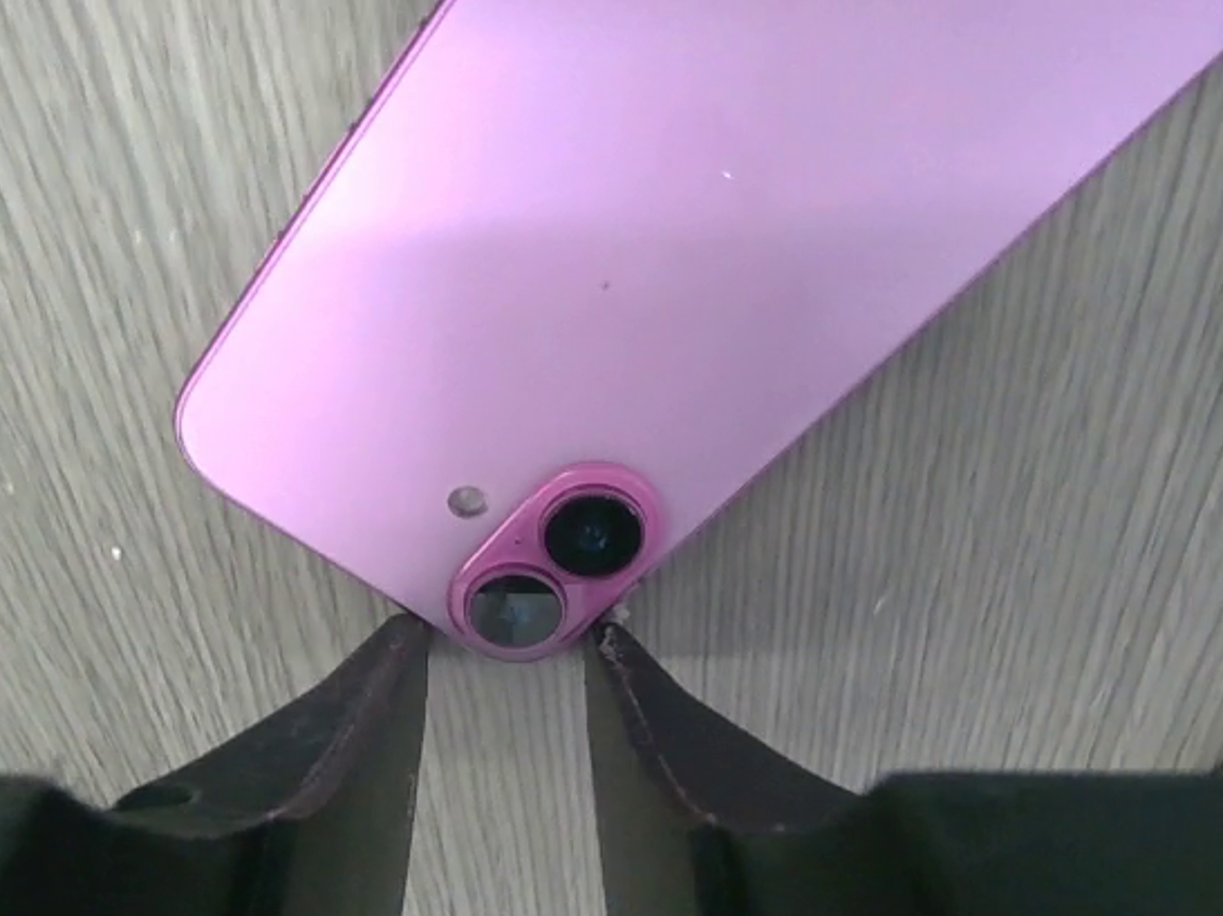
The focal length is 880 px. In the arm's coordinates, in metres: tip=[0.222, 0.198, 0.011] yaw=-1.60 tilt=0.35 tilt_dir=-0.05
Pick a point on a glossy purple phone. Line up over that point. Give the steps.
Glossy purple phone: at (617, 234)
Where the gripper would land: (502, 636)
Offset right in the picture ≈ 0.014 m
Offset up in the picture ≈ 0.069 m
Picture right, in the arm's axes = (cos(yaw), sin(yaw)) = (cos(-1.60), sin(-1.60)) = (-0.029, -1.000)
Picture up, in the arm's axes = (-sin(yaw), cos(yaw)) = (1.000, -0.029)
Move = offset right × picture right + offset up × picture up = 0.014 × (-0.029, -1.000) + 0.069 × (1.000, -0.029) = (0.069, -0.016) m
Goal = tip + move = (0.222, 0.198) + (0.069, -0.016) = (0.291, 0.182) m
Distance to move = √(0.069² + (-0.016)²) = 0.071 m
Lined up before moving (within 0.02 m)? 0.071 ≥ 0.02, so no
